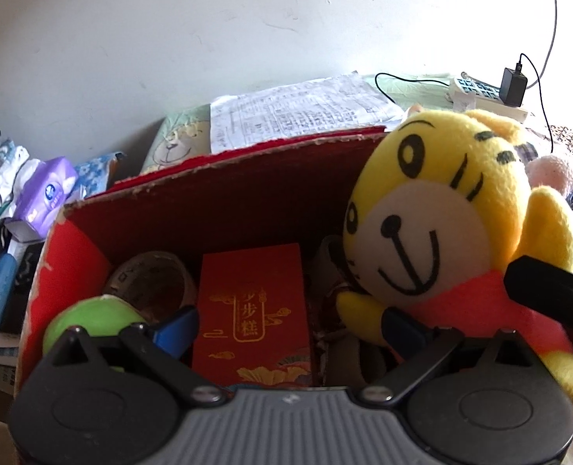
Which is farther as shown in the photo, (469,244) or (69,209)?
(69,209)

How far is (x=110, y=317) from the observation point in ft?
0.42

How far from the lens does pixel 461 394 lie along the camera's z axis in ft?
0.17

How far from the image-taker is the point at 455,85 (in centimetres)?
43.5

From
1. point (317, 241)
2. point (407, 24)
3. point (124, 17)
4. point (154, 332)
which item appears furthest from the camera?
point (407, 24)

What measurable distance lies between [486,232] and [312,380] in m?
0.13

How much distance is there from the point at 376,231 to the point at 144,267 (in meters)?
0.19

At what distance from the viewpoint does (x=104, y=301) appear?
0.14 meters

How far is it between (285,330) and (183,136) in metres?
0.40

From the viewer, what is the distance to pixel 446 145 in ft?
0.36

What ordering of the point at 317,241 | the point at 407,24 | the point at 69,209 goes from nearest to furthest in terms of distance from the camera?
the point at 69,209, the point at 317,241, the point at 407,24

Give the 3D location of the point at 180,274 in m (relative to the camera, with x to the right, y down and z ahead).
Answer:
(-0.085, 0.033, 0.222)

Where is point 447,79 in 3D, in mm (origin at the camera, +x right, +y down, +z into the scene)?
(361, -349, 519)

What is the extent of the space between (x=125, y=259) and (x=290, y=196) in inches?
6.08

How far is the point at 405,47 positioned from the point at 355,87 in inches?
6.70

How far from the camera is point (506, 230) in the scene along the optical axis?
93 mm

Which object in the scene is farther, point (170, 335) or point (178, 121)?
point (178, 121)

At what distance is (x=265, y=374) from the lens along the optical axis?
0.564 feet

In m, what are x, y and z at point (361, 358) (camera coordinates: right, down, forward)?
(0.049, 0.083, 0.174)

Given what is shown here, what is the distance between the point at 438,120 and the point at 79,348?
17.2 centimetres

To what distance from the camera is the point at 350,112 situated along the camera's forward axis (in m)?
0.41

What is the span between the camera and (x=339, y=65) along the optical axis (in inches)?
20.10
